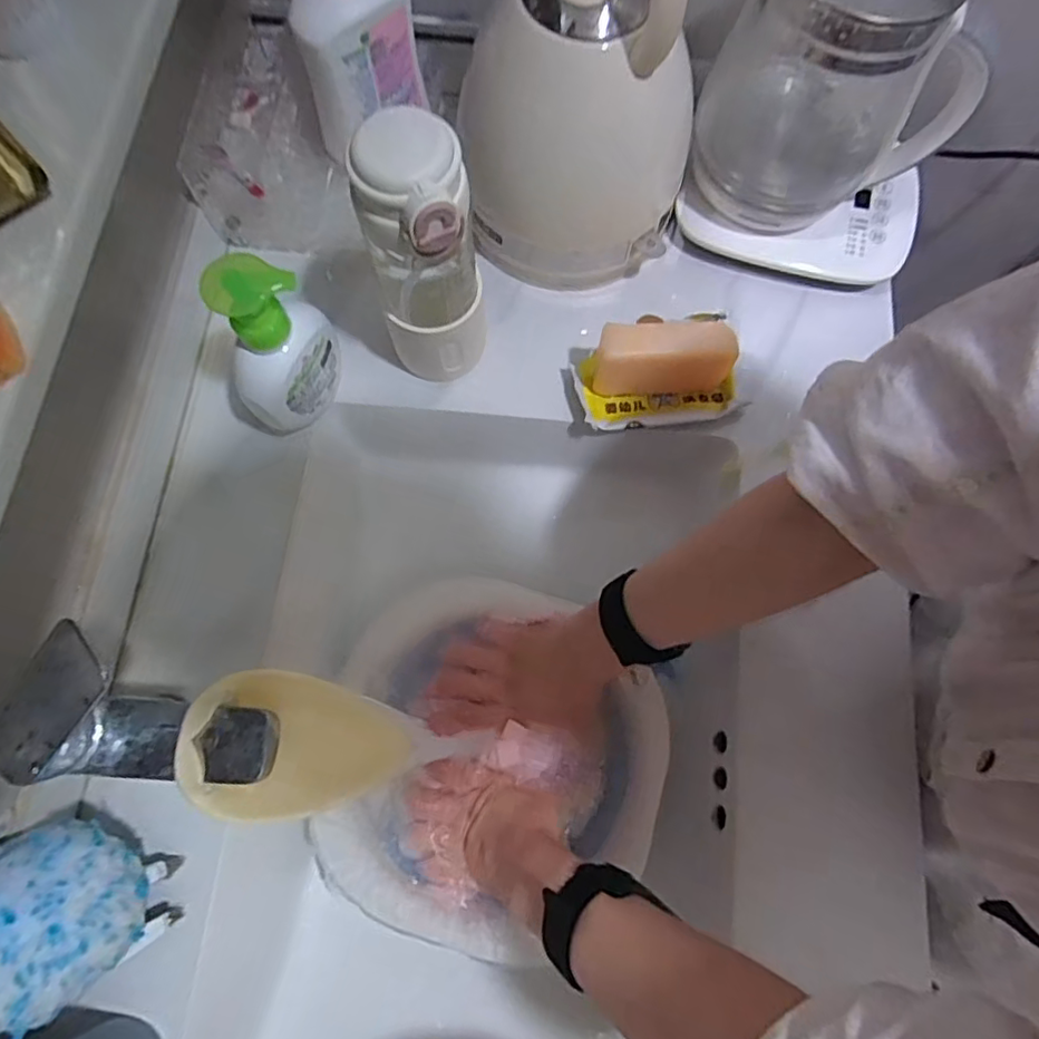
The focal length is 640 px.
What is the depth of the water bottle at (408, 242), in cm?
44.4
